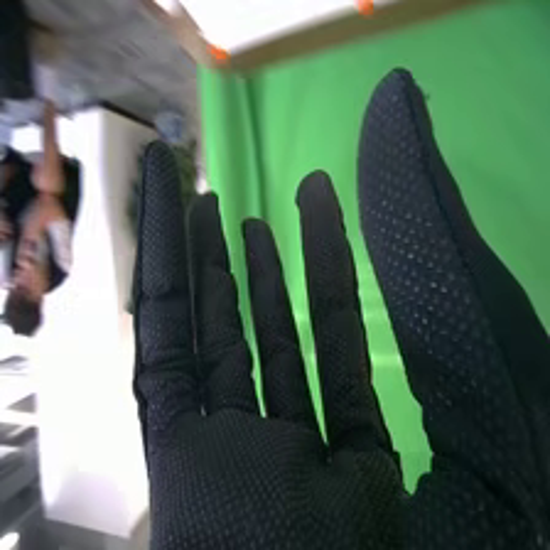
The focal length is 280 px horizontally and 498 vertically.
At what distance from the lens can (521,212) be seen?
3.028 feet

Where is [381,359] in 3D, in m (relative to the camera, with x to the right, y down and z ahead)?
(0.416, 0.195, 1.106)

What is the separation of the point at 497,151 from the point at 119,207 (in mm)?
2733

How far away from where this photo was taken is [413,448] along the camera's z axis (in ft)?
3.58

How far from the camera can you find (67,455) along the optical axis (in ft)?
8.86

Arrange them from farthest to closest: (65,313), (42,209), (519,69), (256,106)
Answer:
(65,313), (42,209), (256,106), (519,69)

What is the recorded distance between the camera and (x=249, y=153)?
1246mm

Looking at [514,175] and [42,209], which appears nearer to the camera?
[514,175]

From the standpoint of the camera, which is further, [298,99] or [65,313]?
[65,313]

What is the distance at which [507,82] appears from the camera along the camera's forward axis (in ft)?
2.96

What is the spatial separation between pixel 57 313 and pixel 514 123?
11.143ft

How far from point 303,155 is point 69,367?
2677 millimetres

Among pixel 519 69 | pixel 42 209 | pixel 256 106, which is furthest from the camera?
pixel 42 209

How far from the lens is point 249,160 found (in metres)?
1.25

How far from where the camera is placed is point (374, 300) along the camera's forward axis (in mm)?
1110

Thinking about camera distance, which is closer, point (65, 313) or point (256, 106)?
point (256, 106)

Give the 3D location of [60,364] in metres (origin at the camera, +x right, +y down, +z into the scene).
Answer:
(-2.107, 0.499, 2.661)

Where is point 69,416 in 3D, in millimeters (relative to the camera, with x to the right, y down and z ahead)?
(-2022, 783, 2674)

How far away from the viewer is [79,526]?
271.2 cm

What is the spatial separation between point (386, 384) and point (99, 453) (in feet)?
8.94

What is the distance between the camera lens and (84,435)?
8.705ft

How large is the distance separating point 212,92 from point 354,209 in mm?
717

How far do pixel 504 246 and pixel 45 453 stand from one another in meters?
3.75
